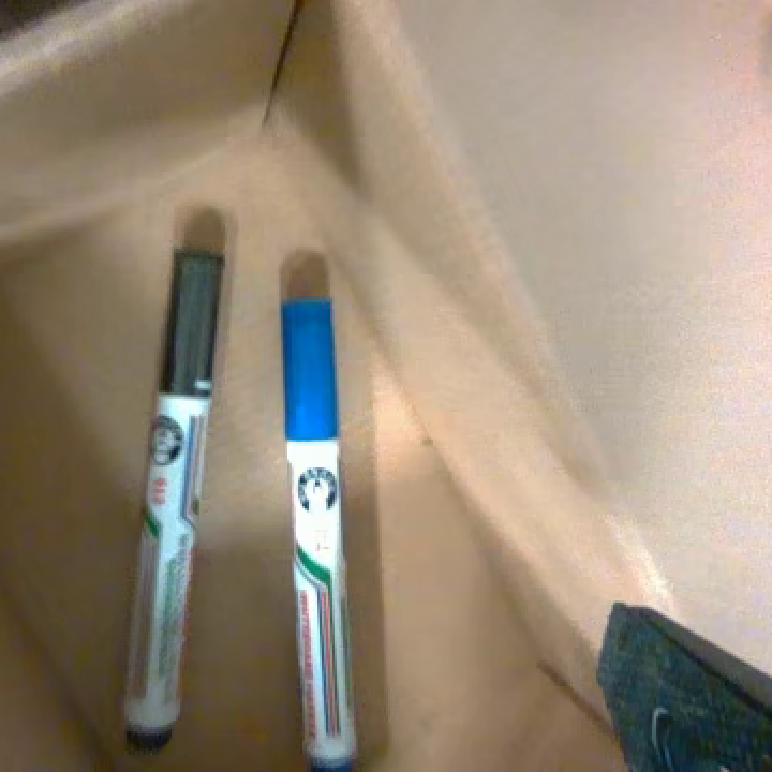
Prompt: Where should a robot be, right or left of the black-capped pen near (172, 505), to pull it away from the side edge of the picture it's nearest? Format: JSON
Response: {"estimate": "right"}

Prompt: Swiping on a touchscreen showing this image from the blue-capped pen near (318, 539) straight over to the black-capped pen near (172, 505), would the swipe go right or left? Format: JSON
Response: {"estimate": "left"}

